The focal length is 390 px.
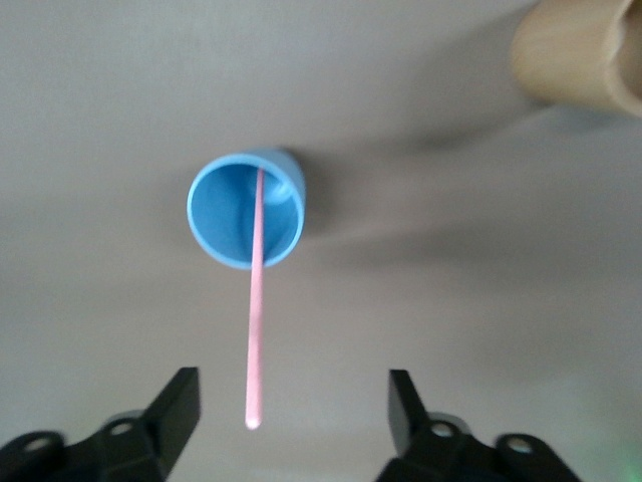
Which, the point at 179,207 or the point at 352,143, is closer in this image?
the point at 352,143

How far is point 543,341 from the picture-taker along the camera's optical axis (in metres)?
0.410

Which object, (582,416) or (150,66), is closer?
(150,66)

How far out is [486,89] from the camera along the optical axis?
31.4 cm

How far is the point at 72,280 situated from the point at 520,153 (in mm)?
457

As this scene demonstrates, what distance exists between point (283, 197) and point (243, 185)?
0.040 m

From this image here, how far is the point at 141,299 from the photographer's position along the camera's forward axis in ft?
1.355

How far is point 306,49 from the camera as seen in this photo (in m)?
0.309

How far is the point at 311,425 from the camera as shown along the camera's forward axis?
1.554 feet

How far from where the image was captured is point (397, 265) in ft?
1.254

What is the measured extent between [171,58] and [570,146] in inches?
13.52

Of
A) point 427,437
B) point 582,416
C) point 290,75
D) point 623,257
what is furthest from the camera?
point 582,416

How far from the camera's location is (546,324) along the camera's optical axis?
402mm

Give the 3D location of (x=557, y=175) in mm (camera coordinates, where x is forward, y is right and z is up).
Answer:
(339, 206, 59)

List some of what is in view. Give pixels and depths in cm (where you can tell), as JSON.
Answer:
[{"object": "tan wooden-looking cup", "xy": [582, 51], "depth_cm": 21.1}, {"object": "blue cup", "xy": [223, 216], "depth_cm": 29.9}, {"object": "pink chopstick", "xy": [258, 300]}]

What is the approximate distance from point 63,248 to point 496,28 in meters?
0.443

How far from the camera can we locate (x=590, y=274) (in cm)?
37.6

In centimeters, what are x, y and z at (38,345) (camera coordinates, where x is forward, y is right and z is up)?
(44.5, -33.0, -12.0)
